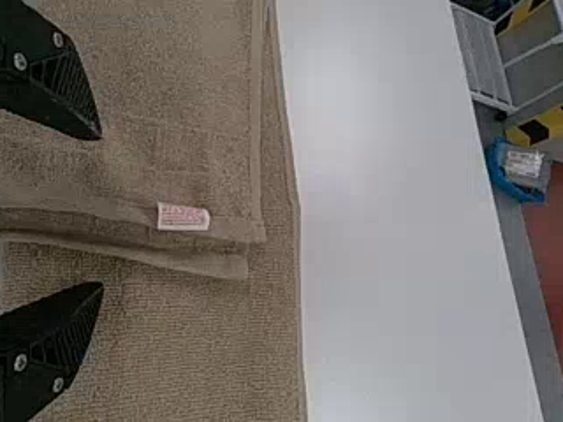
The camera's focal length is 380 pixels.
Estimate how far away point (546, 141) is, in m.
1.862
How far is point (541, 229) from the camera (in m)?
1.829
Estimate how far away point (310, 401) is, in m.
0.237
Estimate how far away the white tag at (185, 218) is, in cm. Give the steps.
Physical size ≈ 2.9 cm
Edge pixels: (159, 216), (210, 221)
Size in pixels = √((210 - 159)² + (221 - 216)²) = 51 px
Distance from the camera = focal length · physical size / size in pixels = 380 · 2.9 / 51 = 21.6 cm
